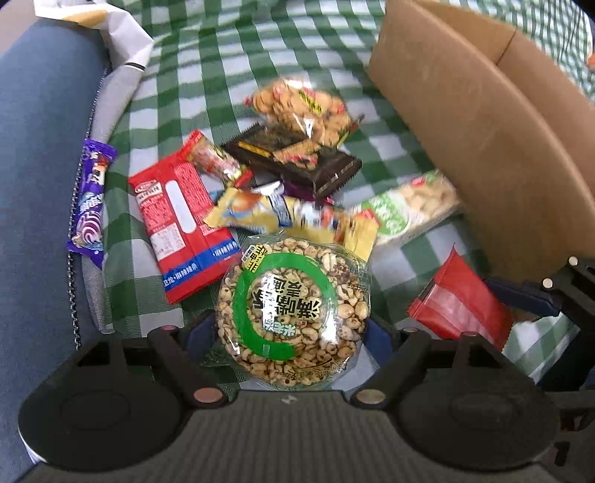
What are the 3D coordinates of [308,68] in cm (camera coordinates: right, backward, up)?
(2.2, -29.1, 22.4)

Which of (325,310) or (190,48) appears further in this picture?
(190,48)

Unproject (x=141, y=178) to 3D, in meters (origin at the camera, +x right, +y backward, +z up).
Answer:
(-0.139, -0.224, 0.065)

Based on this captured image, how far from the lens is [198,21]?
314 mm

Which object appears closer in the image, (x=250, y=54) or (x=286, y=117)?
(x=286, y=117)

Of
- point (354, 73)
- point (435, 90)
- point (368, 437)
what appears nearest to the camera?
point (368, 437)

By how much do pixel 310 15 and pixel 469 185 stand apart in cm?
38.7

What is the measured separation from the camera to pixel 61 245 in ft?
0.523

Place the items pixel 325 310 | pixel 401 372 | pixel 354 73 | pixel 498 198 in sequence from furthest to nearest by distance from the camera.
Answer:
1. pixel 354 73
2. pixel 498 198
3. pixel 325 310
4. pixel 401 372

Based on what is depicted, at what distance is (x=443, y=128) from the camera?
0.713 ft

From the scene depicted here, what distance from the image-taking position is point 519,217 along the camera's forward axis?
0.165 metres

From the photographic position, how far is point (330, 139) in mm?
245

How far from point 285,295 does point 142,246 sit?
128 mm

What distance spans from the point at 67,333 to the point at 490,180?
348 millimetres

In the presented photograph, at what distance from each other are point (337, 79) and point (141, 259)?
0.291 m

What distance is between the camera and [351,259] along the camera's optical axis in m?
0.142

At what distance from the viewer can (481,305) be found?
135 millimetres

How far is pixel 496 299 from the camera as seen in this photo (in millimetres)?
137

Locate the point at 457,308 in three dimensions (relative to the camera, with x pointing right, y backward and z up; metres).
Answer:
(0.095, -0.135, -0.035)

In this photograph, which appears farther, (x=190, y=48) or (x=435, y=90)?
(x=190, y=48)

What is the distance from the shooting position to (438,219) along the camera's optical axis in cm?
20.9

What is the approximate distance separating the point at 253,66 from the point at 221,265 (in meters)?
0.259

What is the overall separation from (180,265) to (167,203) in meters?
0.057
